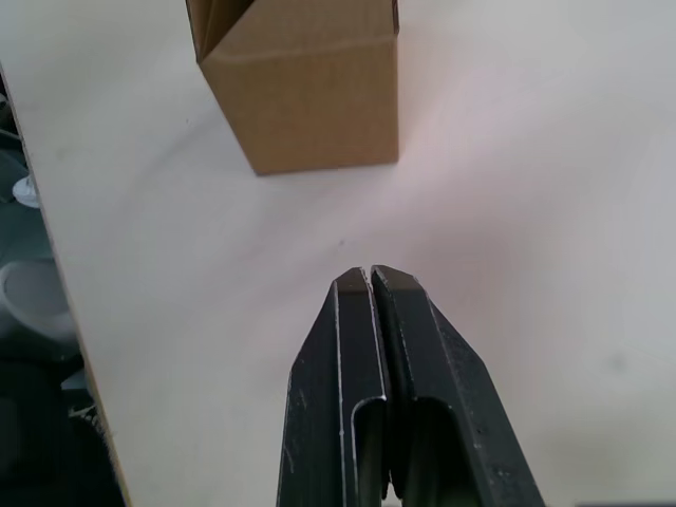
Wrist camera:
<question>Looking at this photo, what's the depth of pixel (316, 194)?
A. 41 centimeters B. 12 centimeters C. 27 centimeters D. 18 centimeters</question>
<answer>D</answer>
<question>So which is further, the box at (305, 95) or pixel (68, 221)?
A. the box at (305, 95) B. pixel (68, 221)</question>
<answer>B</answer>
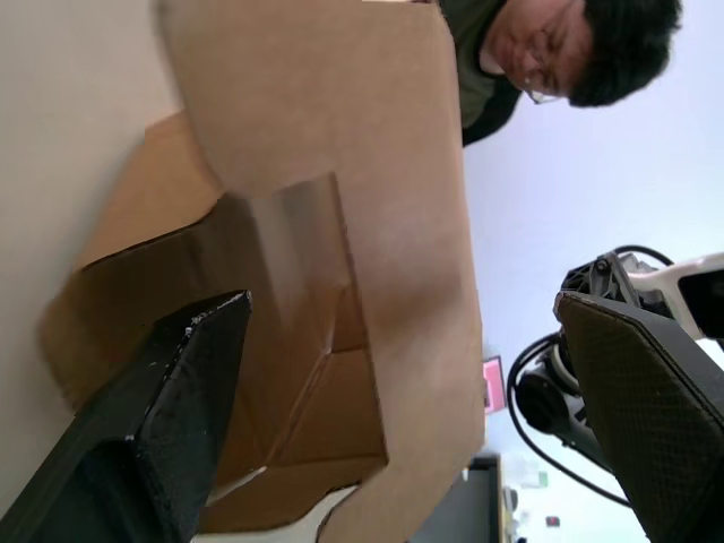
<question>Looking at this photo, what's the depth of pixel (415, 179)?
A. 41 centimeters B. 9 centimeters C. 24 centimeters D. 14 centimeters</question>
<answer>B</answer>
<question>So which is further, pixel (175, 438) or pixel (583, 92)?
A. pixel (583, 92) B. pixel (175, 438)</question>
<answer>A</answer>
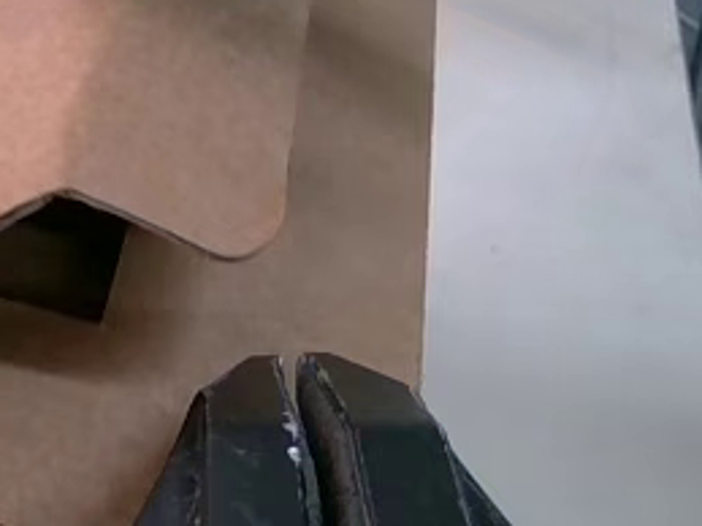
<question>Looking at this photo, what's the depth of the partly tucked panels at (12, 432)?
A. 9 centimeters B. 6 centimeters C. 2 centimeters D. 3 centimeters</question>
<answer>A</answer>
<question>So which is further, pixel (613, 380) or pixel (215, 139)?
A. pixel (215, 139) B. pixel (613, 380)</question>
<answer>B</answer>
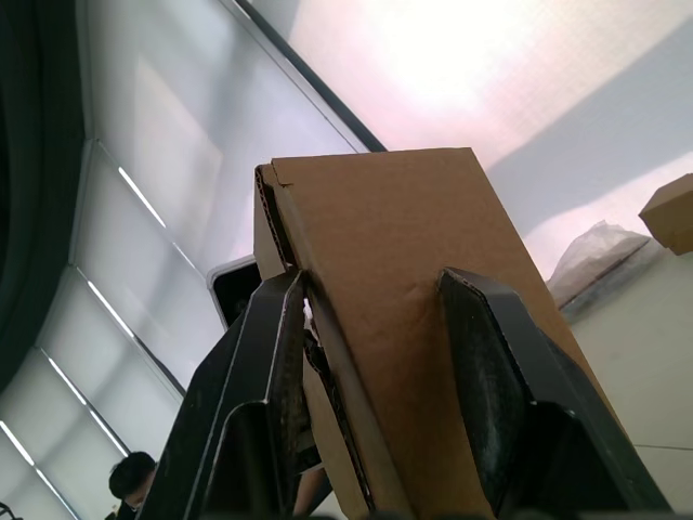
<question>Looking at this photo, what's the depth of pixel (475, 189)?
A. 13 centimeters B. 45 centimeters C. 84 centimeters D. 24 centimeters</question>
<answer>A</answer>
